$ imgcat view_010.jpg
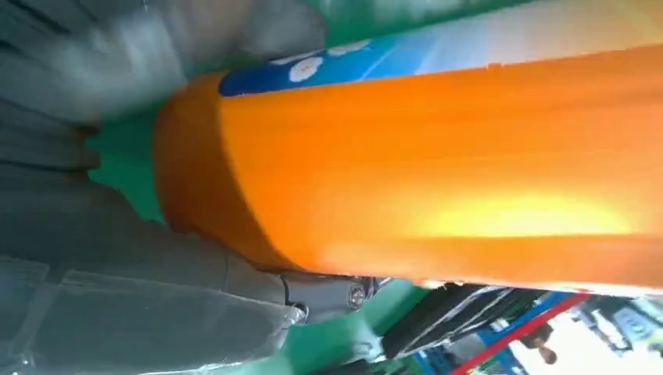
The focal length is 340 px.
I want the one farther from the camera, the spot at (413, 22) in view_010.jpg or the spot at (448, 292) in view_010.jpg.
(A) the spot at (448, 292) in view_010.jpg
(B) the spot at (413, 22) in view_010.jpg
A
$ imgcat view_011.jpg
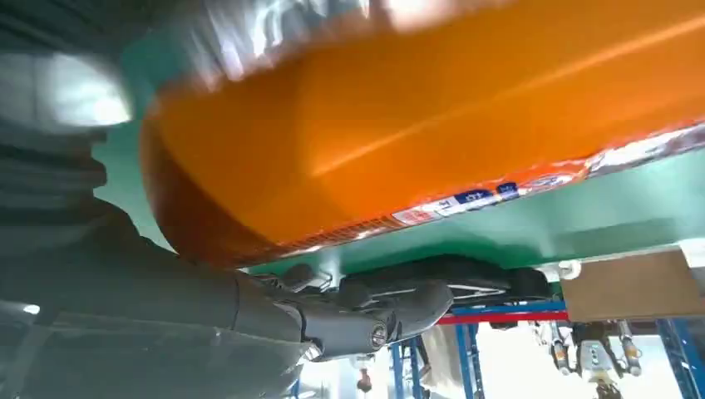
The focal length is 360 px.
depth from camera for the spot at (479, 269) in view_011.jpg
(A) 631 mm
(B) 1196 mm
A
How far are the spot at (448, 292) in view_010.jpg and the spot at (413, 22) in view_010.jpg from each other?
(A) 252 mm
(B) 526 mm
B
